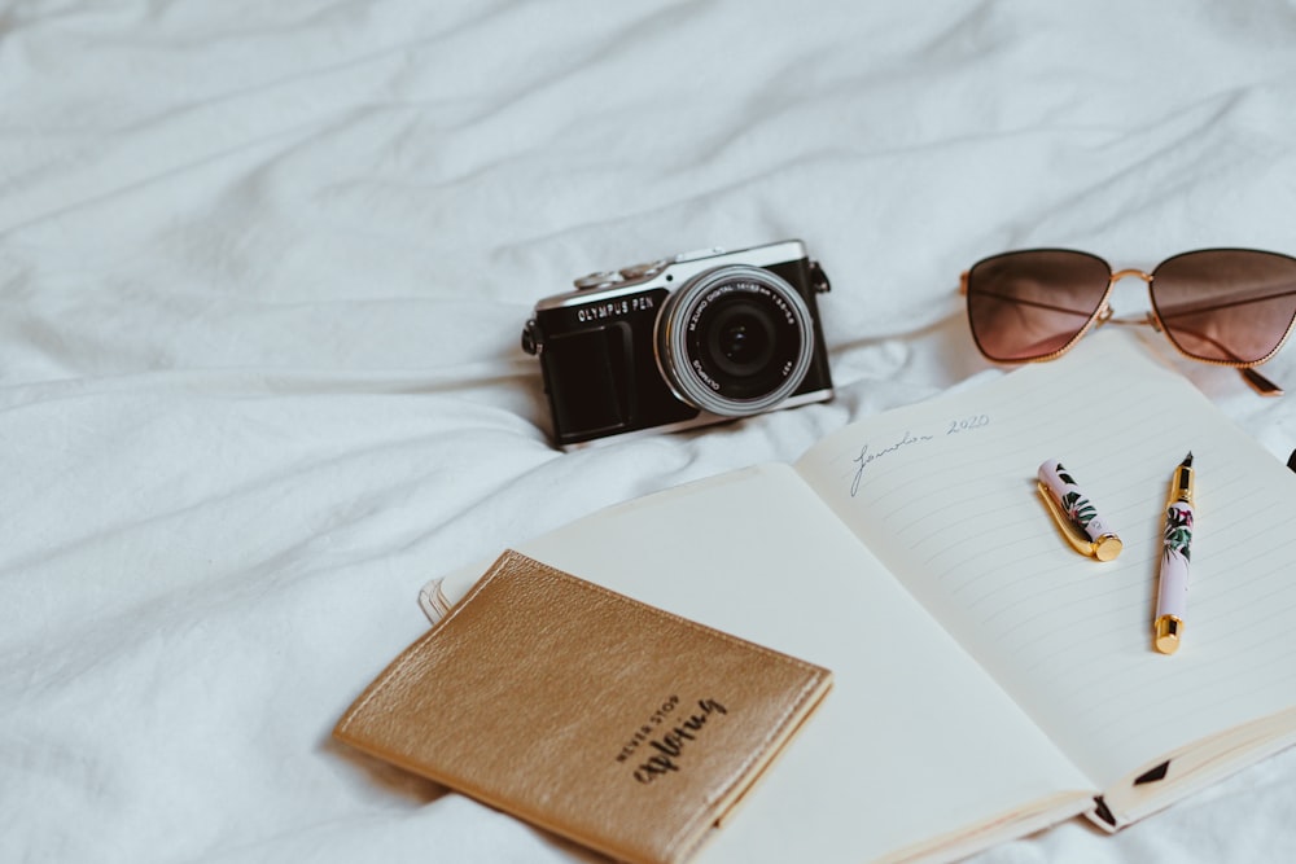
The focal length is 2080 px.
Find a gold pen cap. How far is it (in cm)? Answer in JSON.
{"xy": [1076, 535], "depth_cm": 73.9}
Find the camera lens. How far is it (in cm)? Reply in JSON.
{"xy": [735, 341], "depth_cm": 84.3}
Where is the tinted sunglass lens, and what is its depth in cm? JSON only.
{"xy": [1033, 302], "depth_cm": 85.4}
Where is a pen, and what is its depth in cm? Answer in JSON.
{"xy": [1174, 561], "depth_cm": 71.7}
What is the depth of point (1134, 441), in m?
0.791
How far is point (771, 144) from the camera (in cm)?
95.4
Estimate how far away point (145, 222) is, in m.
0.940
